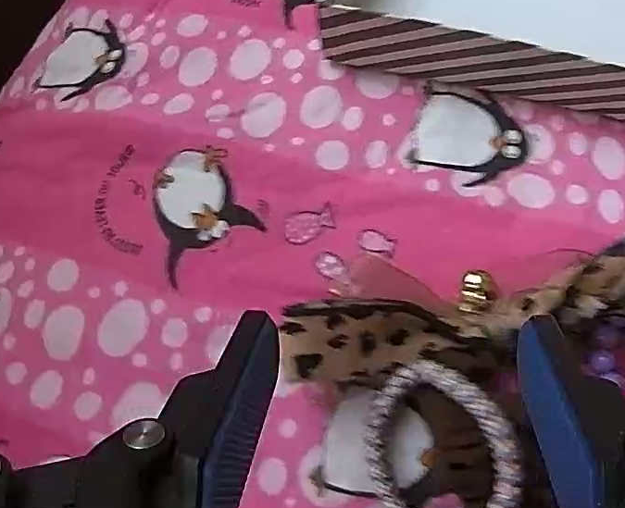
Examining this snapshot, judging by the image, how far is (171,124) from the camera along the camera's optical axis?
0.241 m

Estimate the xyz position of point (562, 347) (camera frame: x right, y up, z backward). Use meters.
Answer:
(0.047, -0.019, -0.101)

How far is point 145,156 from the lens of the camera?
23.9 cm

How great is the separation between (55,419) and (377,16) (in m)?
0.201

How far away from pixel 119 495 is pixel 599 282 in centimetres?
14.9

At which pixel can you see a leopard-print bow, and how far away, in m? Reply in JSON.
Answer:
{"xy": [468, 319], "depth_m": 0.185}

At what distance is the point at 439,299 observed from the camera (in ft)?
0.652

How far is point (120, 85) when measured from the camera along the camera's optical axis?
0.831 ft

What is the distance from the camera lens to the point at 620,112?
0.220 m

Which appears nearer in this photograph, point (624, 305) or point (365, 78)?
point (624, 305)

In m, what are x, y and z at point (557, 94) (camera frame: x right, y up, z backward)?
(0.105, 0.068, -0.223)

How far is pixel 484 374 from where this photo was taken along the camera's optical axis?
0.176 m

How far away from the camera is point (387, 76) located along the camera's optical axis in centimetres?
24.7

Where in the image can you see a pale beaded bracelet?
(450, 458)

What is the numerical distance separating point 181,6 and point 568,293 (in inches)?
8.97

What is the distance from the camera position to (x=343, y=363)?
0.171m

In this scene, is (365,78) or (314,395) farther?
(365,78)

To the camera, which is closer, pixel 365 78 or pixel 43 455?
pixel 43 455

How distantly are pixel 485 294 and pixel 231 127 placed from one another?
0.417ft
